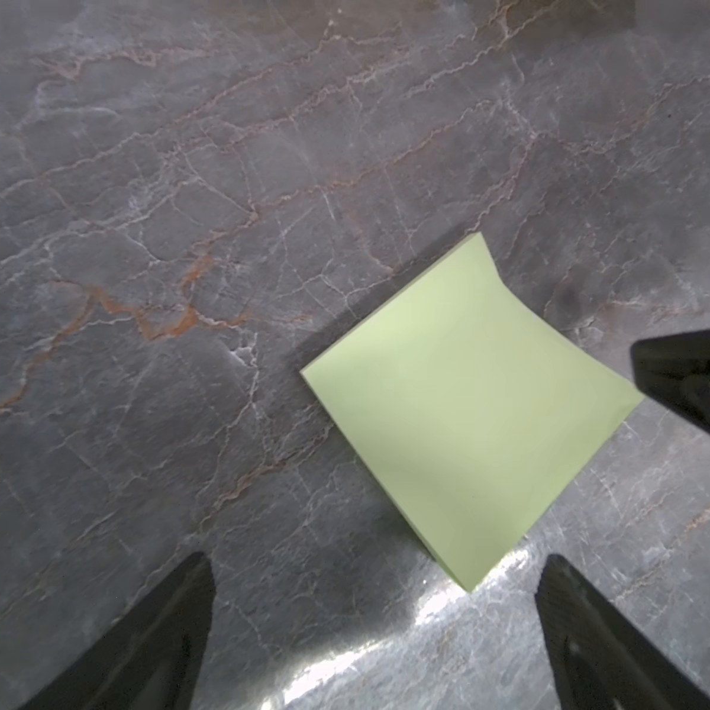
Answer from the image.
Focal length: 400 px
fingertips to the pale green square paper page at column 469, row 403	0.057 m
